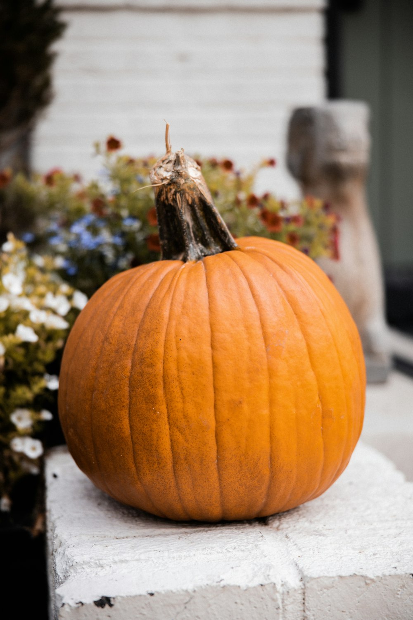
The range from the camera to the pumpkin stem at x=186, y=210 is 87.5cm.
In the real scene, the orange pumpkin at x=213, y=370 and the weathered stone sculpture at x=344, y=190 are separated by 70.2cm, point to point.
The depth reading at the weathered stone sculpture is 145.4cm.
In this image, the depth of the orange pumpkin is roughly 82.7cm.
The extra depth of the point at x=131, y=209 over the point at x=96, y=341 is 30.7cm.
